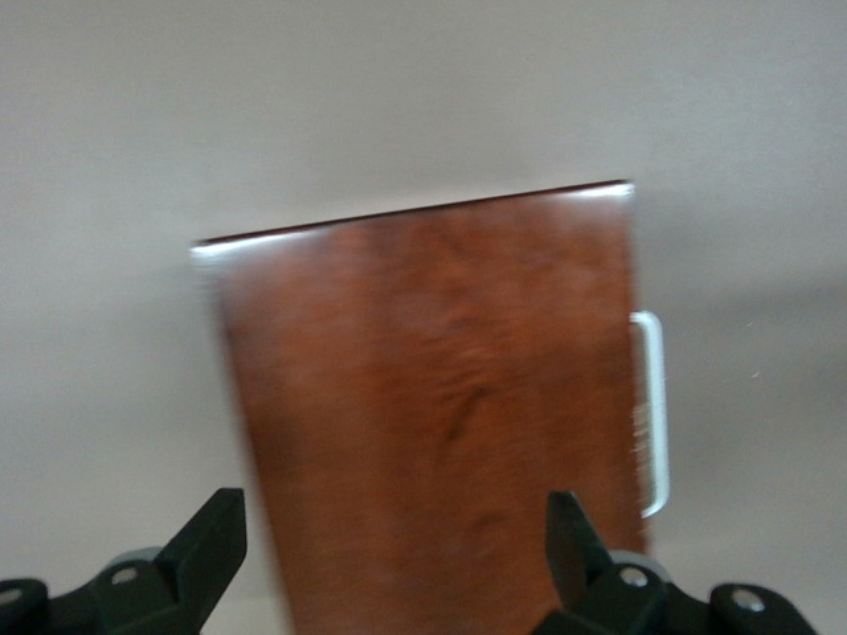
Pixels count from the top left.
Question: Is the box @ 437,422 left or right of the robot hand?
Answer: Right.

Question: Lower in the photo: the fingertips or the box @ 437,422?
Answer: The fingertips.

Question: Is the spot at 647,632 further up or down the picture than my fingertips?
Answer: Down.

